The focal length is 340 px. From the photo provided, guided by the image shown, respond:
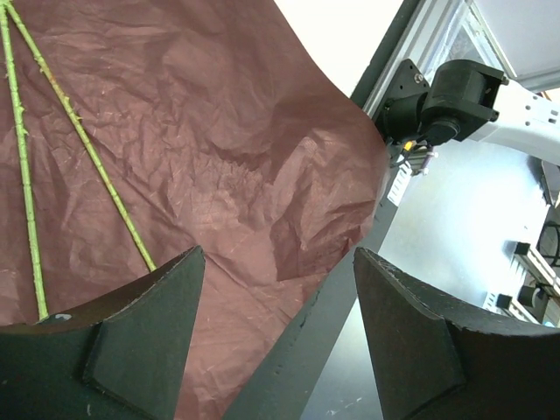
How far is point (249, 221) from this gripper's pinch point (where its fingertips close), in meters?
0.246

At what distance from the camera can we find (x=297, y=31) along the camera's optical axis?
41.3 cm

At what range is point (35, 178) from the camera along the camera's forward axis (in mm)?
288

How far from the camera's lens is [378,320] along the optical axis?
0.115 meters

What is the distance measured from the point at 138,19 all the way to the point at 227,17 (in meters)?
0.094

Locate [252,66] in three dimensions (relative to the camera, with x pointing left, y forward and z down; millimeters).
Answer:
(34, 385, -167)

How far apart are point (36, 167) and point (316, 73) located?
315 millimetres

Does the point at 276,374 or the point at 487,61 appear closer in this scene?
the point at 276,374

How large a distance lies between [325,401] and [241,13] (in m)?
0.502

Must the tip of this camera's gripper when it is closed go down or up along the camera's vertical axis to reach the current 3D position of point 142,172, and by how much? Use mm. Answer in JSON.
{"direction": "up", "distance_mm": 59}

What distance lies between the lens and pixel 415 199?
54.3cm

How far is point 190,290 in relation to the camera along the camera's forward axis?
0.425ft

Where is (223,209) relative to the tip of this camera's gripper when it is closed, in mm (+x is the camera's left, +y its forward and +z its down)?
(63, 228, -24)

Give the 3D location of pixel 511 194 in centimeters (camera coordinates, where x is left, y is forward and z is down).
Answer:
(-46.9, 69.6, -4.2)

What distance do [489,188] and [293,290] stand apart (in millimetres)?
472

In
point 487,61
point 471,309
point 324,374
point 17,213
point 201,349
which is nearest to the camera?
point 471,309

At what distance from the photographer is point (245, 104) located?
38.4 cm

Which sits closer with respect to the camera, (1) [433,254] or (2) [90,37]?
(2) [90,37]

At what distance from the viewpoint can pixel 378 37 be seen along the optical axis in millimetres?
482

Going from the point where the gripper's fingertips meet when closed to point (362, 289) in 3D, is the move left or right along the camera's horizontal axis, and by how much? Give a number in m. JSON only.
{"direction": "right", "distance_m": 0.034}

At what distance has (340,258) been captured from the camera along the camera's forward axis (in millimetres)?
432

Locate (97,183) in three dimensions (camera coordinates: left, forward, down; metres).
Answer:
(0.170, 0.314, -0.030)

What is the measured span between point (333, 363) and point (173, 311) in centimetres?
42.3

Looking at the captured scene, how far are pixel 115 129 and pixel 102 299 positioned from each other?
27.4 centimetres

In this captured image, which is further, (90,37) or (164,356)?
(90,37)

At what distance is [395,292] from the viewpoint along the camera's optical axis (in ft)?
0.320

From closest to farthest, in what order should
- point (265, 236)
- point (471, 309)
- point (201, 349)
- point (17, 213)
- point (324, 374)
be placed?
point (471, 309)
point (17, 213)
point (201, 349)
point (265, 236)
point (324, 374)
